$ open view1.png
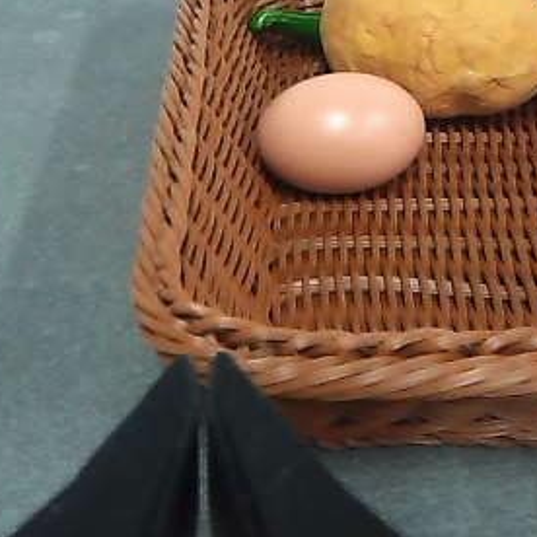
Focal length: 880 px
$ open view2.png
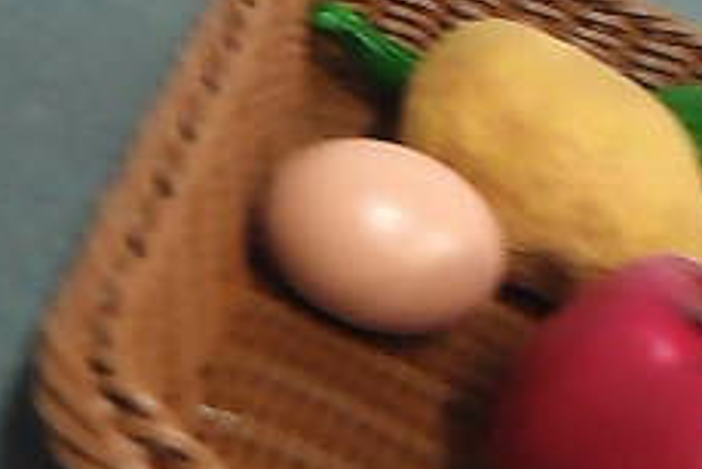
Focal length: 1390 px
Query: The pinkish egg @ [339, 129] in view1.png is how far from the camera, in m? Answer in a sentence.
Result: The picture puts the pinkish egg @ [339, 129] in view1.png at a depth of 0.302 m.
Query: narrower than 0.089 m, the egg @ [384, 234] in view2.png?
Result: yes
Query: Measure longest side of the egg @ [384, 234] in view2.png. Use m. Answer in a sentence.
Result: The actual length of the egg @ [384, 234] in view2.png is close to 0.061 m.
